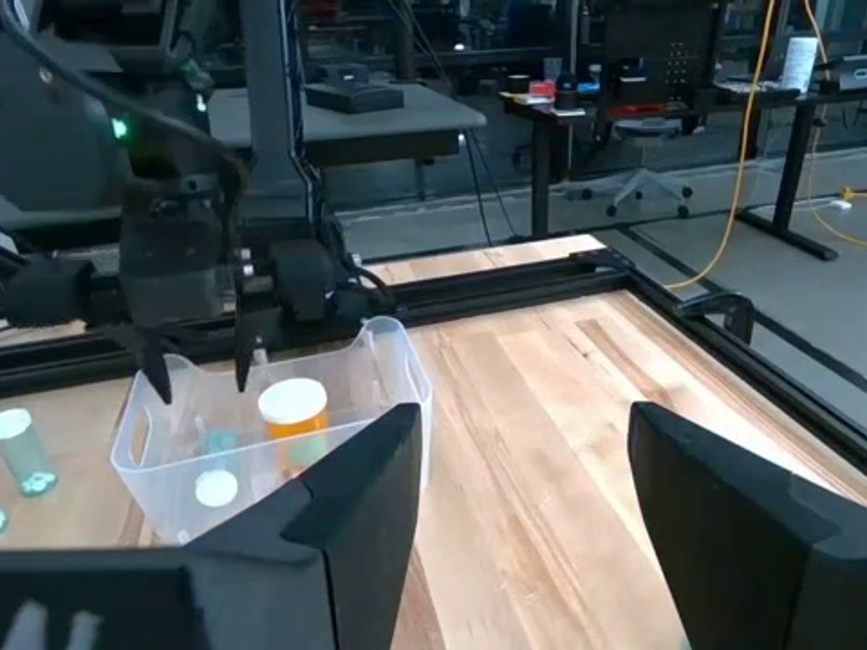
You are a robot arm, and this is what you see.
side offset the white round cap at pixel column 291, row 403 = left by 5.5 in
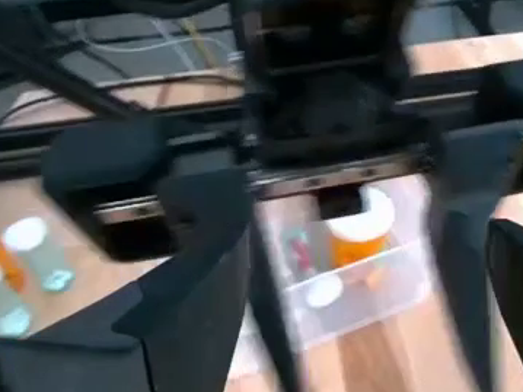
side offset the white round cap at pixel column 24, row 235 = left by 9.1 in
